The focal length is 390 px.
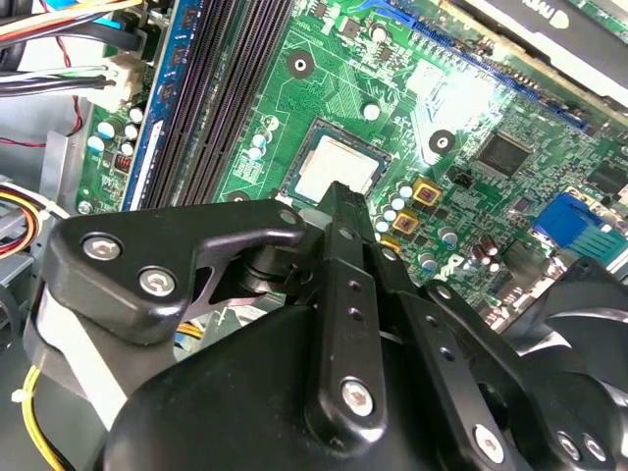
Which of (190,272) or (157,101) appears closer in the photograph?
(190,272)

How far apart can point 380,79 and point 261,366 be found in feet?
0.475

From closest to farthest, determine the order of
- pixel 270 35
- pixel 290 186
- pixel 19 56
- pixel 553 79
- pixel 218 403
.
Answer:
pixel 218 403 < pixel 553 79 < pixel 19 56 < pixel 270 35 < pixel 290 186

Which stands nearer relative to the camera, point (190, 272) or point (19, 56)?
point (190, 272)

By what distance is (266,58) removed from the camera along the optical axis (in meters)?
0.167

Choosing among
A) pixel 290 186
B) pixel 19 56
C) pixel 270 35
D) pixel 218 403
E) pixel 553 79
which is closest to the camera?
pixel 218 403

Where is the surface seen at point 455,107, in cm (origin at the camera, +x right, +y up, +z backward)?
(6.5, 5.8, -17.7)

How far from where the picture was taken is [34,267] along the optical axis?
0.242 meters

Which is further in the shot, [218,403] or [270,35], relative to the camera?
[270,35]

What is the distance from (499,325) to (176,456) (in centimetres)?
22.2

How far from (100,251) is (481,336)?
0.095 meters

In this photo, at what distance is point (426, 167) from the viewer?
192 mm

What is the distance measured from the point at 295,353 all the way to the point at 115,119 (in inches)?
6.49

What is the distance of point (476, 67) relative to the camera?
0.168m

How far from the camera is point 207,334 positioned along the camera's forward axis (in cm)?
20.4

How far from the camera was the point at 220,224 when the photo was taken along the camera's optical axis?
95mm

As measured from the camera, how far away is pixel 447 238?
20.2cm

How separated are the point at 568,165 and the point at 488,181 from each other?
0.038 meters

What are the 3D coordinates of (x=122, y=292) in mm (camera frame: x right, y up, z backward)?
(-32, -10, -66)

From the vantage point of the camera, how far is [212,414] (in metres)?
0.056

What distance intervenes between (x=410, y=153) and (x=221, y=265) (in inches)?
4.87

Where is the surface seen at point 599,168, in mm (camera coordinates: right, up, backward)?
(138, 31, -185)

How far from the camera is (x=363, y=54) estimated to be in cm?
16.8
